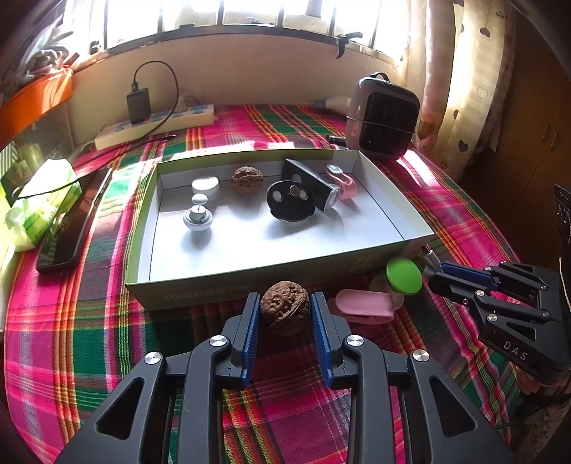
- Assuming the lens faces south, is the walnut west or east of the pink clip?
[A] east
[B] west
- [A] east
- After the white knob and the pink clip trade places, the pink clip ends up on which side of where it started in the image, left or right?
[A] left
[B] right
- [A] left
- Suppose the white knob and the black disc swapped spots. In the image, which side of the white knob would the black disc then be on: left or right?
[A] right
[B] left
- [B] left
